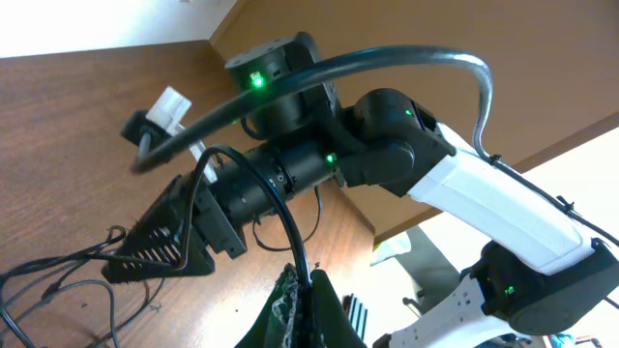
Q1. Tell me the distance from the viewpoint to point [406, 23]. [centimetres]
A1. Around 76.3cm.

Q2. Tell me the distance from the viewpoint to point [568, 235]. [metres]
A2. Around 0.281m.

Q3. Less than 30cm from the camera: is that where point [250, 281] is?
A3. No.

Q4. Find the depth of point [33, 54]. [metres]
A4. Around 0.501m.

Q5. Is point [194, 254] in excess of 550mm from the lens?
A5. No.

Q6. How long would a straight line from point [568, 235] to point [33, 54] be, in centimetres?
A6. Around 75.6cm.

